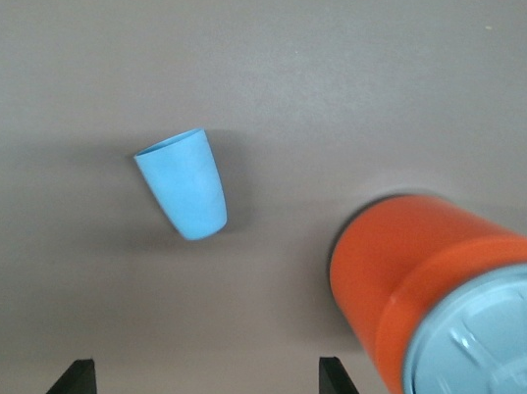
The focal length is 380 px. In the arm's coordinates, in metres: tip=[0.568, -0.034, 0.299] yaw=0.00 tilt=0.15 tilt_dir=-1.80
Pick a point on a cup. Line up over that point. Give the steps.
Cup: at (179, 170)
Spot straight below the gripper: (230, 209)
Error right in the picture ≈ -0.048 m
Error up in the picture ≈ 0.056 m
Picture right, in the arm's axes = (cos(yaw), sin(yaw)) = (cos(0.00), sin(0.00)) = (1.000, 0.000)
Picture up, in the arm's axes = (-sin(yaw), cos(yaw)) = (0.000, 1.000)
Move = error right × picture right + error up × picture up = -0.048 × (1.000, 0.000) + 0.056 × (0.000, 1.000) = (-0.048, 0.056) m
New position = tip + move = (0.568, -0.034) + (-0.048, 0.056) = (0.520, 0.022) m
Distance to move = √((-0.048)² + 0.056²) = 0.074 m
Lined up to begin with (within 0.02 m)? 0.074 ≥ 0.02, so no
